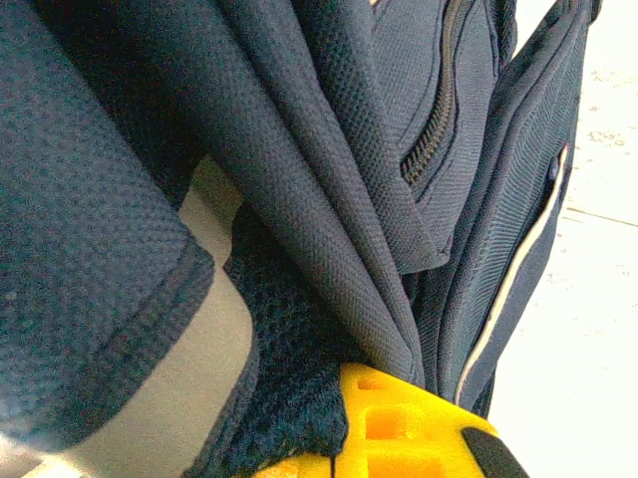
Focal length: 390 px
does the spot at pixel (305, 242) sit closer to the lens than the spot at pixel (566, 264) does
Yes
Find which of the spot at pixel (272, 145) and the spot at pixel (601, 403) lies farther from the camera.
The spot at pixel (601, 403)
Estimate the camera's range to the spot at pixel (234, 108). In millimeters, please.
64 mm
Tell me if the spot at pixel (545, 404) is nearer to the camera than 1000 mm.
Yes
The spot at pixel (272, 145) is how far from the spot at pixel (234, 108) (millimeters)?
9 mm
Depth to the spot at pixel (591, 90), please. In millimeters, please.
492 mm
